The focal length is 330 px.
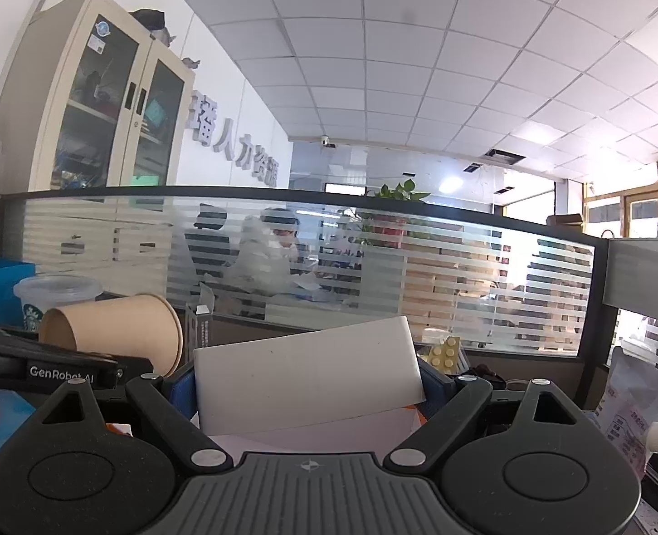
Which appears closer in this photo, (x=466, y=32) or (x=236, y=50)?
(x=466, y=32)

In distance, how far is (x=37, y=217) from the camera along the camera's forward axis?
23.90 inches

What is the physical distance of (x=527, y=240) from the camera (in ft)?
1.58

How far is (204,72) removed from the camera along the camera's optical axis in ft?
7.15

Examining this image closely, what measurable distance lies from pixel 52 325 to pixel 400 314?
45.6 cm

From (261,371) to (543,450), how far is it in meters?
0.09

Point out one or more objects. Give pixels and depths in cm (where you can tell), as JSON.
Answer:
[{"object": "pouch", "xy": [633, 413]}, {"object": "white flat box", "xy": [309, 372], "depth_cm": 10.5}]

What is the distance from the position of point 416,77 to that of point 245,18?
5.244ft

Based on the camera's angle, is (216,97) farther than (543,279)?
Yes

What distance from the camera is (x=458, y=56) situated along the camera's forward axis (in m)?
2.17

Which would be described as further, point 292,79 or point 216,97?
point 292,79

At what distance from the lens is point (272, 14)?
192.1cm

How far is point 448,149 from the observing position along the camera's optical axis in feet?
15.03

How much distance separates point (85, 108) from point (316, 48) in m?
2.17

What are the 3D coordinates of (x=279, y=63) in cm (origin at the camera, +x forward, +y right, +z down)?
(269.2, -42.4, -188.0)

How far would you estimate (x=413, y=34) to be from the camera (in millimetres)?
2021

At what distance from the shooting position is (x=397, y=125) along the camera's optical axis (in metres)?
4.00

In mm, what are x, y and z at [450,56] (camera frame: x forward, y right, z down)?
(2211, 1003, -1687)
